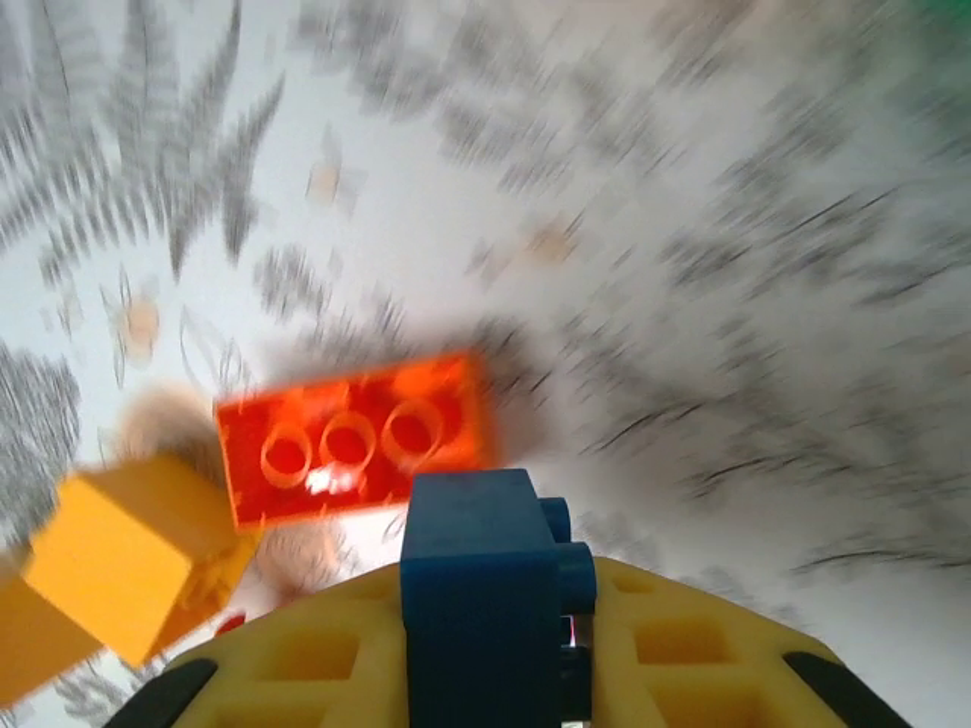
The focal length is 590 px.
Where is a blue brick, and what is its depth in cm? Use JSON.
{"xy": [487, 584], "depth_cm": 7.1}
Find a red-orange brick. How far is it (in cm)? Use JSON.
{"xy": [357, 440], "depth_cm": 13.6}
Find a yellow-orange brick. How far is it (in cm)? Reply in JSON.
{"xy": [129, 561], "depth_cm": 13.8}
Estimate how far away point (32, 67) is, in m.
0.18
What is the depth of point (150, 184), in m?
0.17
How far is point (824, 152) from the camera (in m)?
0.14
